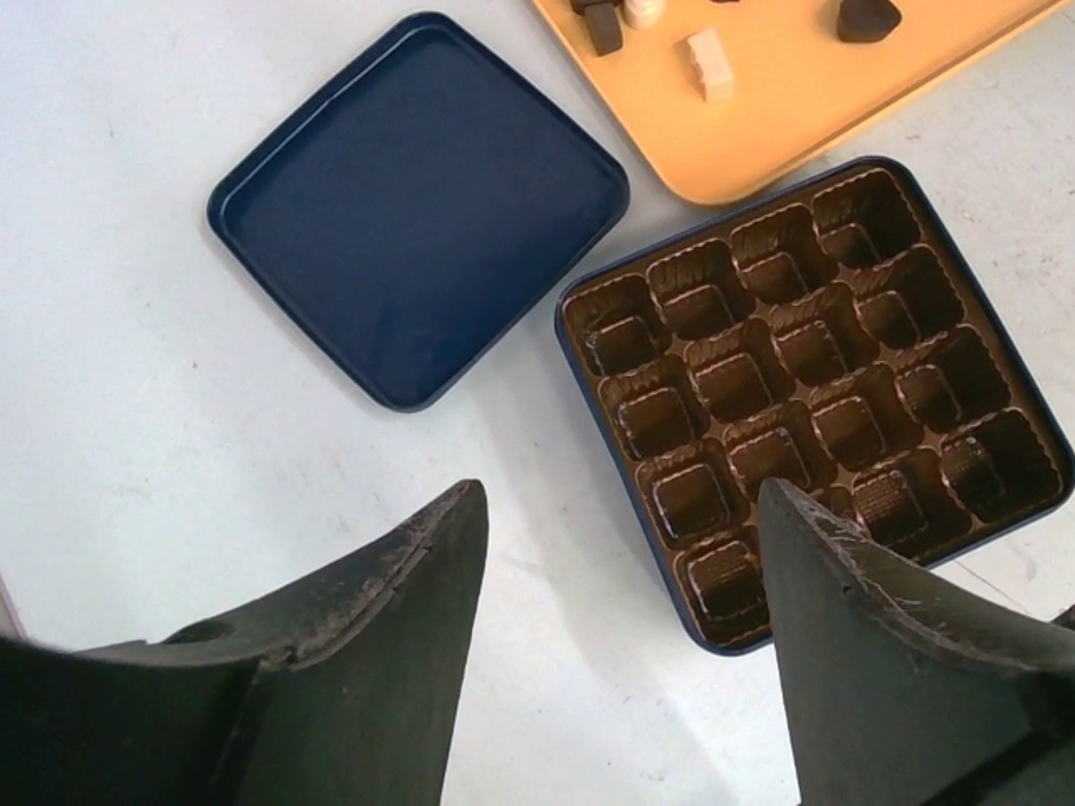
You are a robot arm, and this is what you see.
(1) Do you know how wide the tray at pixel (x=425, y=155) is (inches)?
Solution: roughly 7.6 in
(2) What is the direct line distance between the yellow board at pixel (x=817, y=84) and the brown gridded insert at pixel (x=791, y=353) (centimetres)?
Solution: roughly 16.5 cm
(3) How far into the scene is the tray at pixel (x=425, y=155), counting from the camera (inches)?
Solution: roughly 16.5 in
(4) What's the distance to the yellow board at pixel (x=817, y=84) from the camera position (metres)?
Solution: roughly 0.412 m
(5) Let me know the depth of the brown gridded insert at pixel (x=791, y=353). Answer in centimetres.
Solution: roughly 36.9 cm
